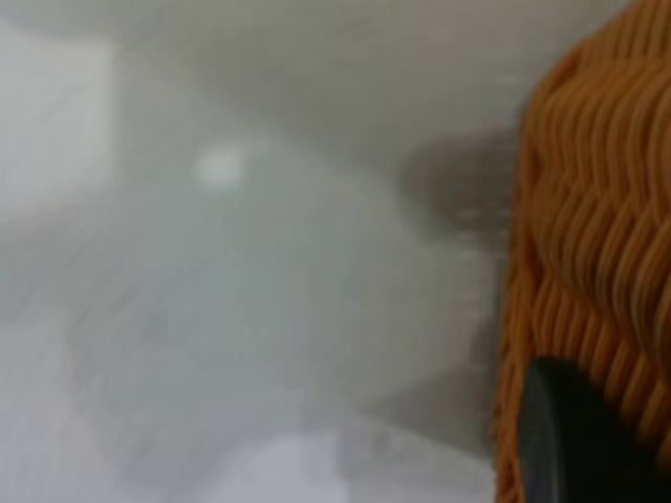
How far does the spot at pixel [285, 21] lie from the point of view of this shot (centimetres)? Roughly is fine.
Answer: About 14 centimetres.
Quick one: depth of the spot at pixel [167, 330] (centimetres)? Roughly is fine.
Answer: I'd say 16 centimetres.
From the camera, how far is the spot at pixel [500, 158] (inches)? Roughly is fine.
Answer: 7 inches, roughly.
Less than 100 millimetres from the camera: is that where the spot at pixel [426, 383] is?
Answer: no
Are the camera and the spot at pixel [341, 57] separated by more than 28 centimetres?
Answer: no
